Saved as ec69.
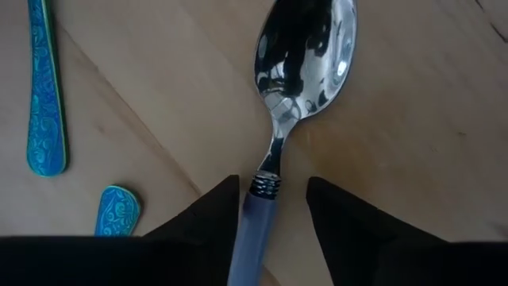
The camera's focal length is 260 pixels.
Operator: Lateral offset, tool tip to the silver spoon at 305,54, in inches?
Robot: right 0.3 inches
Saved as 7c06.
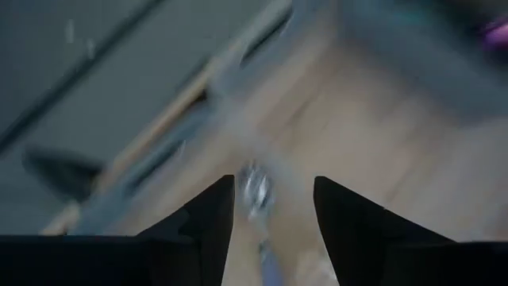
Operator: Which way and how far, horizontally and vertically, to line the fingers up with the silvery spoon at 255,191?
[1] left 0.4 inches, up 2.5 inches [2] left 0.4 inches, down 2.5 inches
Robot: 2
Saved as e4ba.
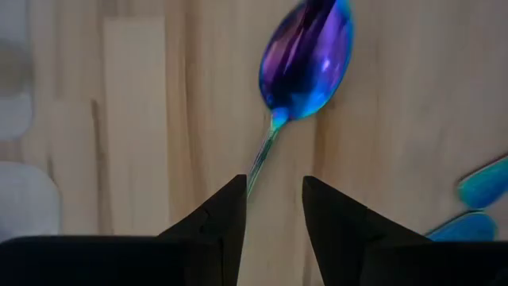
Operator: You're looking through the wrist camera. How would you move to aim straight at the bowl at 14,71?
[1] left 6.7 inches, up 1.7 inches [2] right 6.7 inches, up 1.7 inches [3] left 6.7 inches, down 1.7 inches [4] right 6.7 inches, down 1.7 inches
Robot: 1
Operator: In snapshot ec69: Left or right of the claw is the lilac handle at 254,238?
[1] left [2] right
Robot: 1
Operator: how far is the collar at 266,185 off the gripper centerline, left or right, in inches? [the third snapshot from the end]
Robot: left 0.2 inches
